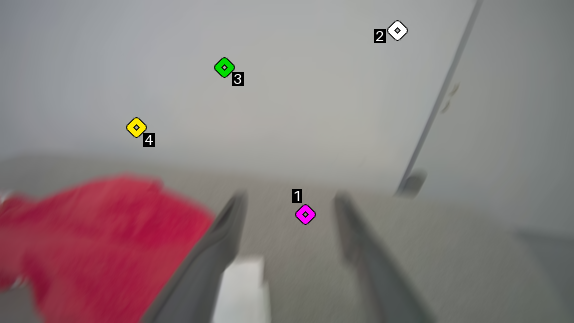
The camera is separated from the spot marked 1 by 32.9 centimeters.
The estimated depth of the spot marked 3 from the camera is 43.1 centimeters.
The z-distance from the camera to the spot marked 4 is 55.3 centimeters.
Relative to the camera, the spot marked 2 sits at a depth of 35.7 centimeters.
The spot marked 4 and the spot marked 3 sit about 30.1 centimeters from each other.
